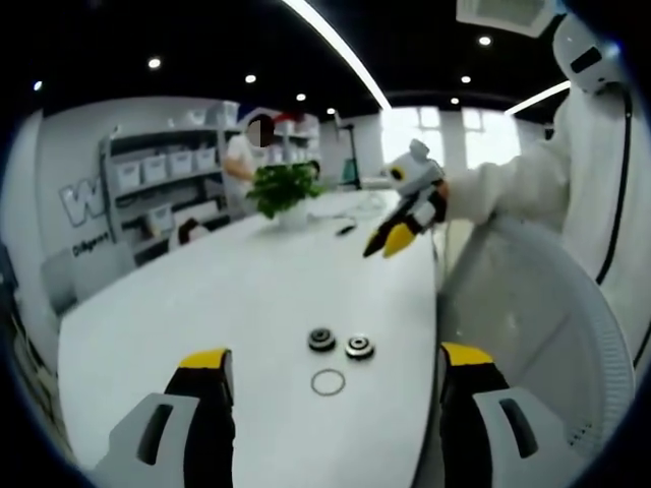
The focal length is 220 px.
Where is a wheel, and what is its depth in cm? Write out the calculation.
Position in the image: (322, 341)
Edges: (308, 339), (335, 339)
Apparent size = 335 - 308 = 27 px
Physical size ~ 4.0 cm
Distance = focal length * physical size / apparent size = 220 * 4.0 / 27 = 32.6 cm
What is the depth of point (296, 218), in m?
0.97
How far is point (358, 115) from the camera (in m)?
4.79
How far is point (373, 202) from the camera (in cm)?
138.5
